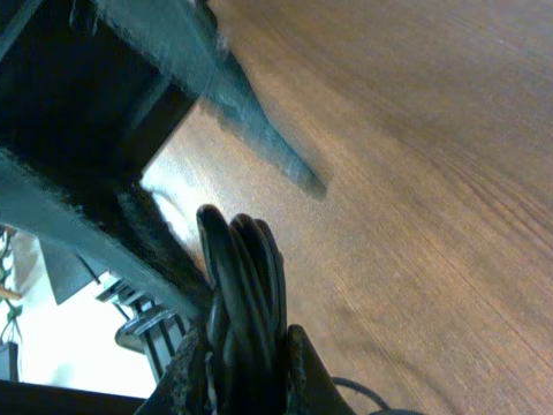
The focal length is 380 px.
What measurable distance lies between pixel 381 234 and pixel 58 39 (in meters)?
0.36

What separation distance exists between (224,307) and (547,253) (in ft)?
1.24

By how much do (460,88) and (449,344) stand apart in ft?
1.02

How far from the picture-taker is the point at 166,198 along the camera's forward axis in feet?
1.75

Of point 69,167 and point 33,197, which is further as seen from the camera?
point 69,167

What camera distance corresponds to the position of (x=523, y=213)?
1.241 feet

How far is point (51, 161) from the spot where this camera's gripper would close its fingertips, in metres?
0.08

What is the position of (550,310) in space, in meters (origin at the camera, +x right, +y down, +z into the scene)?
(0.235, 0.089, 0.331)

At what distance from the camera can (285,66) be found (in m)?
0.60

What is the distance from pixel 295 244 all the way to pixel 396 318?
134 mm

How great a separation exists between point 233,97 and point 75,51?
5.4 centimetres

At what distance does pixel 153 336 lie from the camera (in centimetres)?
40.7

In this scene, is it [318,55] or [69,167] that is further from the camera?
[318,55]

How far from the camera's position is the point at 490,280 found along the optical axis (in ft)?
1.17

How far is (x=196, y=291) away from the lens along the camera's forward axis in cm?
9.8

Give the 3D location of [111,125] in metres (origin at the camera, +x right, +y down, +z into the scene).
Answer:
(-0.059, -0.029, 0.130)

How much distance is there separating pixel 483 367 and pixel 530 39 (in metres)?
0.41

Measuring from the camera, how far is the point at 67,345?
4.301ft

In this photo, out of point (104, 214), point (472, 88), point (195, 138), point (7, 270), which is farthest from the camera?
point (7, 270)

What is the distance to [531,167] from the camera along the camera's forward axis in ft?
1.31

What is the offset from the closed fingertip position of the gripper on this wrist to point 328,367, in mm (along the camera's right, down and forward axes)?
(55, 118, 265)

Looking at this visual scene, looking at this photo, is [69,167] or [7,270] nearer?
[69,167]

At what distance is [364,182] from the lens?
0.45m

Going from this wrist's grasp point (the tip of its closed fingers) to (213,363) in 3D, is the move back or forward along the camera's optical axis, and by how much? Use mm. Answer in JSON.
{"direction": "back", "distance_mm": 23}

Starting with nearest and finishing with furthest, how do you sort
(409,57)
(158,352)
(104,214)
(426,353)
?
(104,214)
(426,353)
(158,352)
(409,57)

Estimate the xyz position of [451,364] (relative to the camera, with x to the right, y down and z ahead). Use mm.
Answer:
(152, 137, 332)

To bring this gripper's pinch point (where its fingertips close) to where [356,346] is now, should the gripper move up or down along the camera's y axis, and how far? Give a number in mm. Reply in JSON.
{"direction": "down", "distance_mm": 98}
